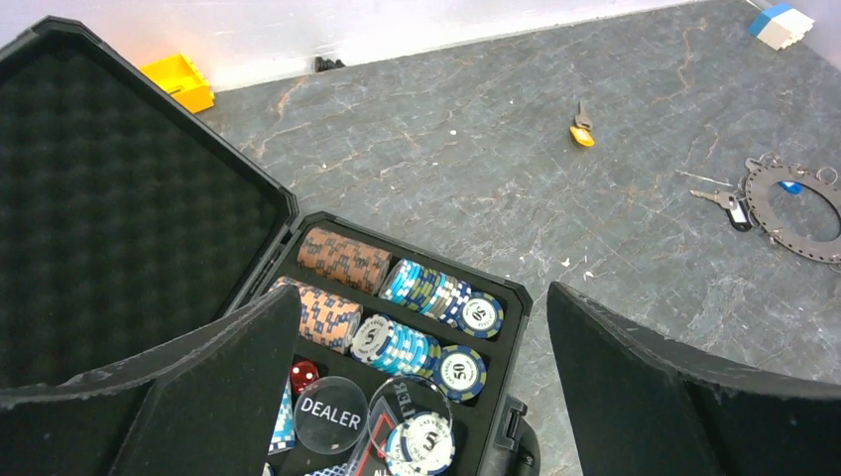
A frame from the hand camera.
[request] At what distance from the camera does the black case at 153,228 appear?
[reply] 0.317 m
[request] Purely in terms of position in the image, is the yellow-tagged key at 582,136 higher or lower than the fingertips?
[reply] higher
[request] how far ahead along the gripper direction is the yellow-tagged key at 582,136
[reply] 0.342 m
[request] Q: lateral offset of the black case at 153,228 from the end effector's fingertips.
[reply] 0.201 m left
